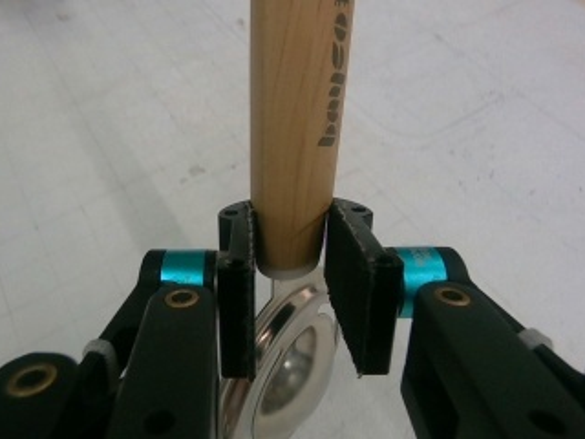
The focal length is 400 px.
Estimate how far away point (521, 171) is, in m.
0.226
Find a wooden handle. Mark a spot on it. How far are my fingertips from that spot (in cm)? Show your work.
Where the fingertips would meet: pixel (281, 242), depth ≈ 11.2 cm
Wooden handle: pixel (300, 28), depth ≈ 8.1 cm
Forward = object depth - fingertip depth = 8.1 - 11.2 = -3.1 cm
Right of the fingertips ≈ 0.2 cm
Down from the fingertips ≈ -4.6 cm
Distance = √(forward² + right² + down²) = √((-3.1)² + 0.2² + (-4.6)²) = 5.6 cm
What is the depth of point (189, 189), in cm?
21.9
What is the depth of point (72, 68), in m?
0.273
